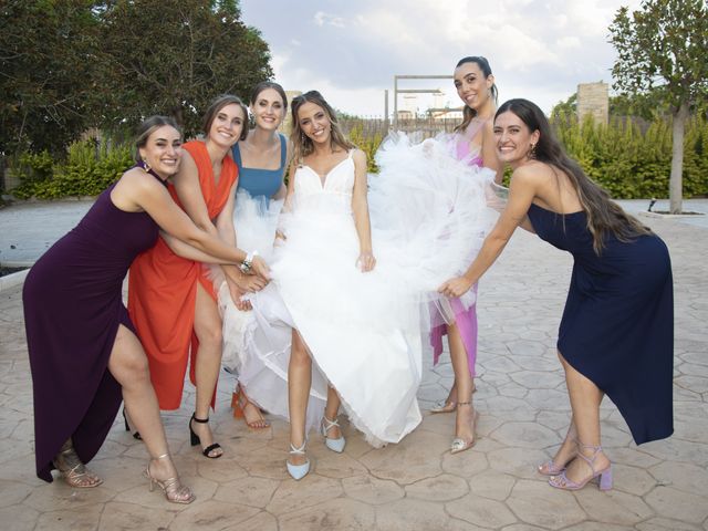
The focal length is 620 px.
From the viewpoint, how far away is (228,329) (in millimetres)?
3422

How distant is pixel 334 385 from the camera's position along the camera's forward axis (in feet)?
9.57

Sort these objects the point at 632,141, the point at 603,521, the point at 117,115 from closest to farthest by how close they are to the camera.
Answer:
the point at 603,521 < the point at 117,115 < the point at 632,141

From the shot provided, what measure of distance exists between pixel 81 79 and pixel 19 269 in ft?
9.31

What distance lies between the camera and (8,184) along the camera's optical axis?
67.1 ft

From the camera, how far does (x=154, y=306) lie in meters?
3.25

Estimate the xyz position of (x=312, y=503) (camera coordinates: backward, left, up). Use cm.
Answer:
(-288, 19, -110)

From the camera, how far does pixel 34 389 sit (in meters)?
2.86

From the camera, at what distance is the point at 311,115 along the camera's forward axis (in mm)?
3402

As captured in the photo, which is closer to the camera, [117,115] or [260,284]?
[260,284]

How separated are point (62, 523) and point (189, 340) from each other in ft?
3.37

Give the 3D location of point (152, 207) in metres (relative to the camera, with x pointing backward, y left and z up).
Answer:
(-2.86, 0.92, 0.27)

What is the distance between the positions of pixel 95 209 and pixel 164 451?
118 centimetres

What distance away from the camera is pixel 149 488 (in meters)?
3.07

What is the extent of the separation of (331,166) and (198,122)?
13308 millimetres

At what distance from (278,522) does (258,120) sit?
7.25 feet

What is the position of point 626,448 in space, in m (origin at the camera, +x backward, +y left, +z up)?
(-3.35, -1.46, -0.98)

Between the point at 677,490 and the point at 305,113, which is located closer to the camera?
the point at 677,490

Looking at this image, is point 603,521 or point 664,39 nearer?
point 603,521

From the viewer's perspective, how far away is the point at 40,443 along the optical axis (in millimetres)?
2867

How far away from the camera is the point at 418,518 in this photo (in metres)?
2.74

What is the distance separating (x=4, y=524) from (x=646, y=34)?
1325cm

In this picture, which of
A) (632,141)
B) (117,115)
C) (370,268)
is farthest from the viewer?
(632,141)
